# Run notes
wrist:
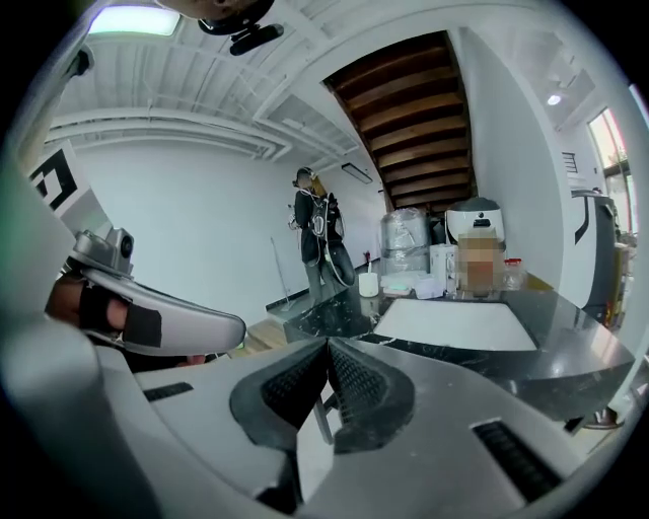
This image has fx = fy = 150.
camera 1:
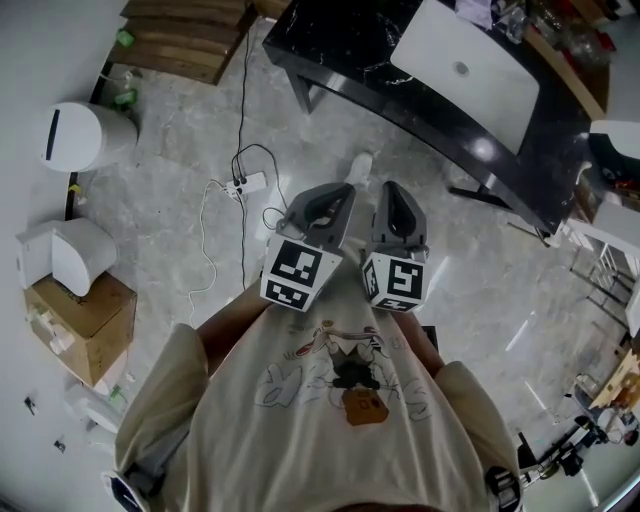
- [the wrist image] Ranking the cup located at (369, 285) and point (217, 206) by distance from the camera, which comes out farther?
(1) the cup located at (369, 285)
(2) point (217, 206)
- (2) point (217, 206)
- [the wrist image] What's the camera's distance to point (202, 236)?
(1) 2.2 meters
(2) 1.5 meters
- (2) 1.5 meters
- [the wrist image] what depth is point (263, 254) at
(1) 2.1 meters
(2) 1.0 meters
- (1) 2.1 meters
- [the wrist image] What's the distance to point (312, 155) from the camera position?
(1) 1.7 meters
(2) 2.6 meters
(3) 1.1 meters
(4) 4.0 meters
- (2) 2.6 meters
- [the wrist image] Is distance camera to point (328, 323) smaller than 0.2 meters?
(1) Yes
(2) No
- (2) No
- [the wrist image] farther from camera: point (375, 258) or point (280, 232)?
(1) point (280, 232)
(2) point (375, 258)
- (2) point (375, 258)
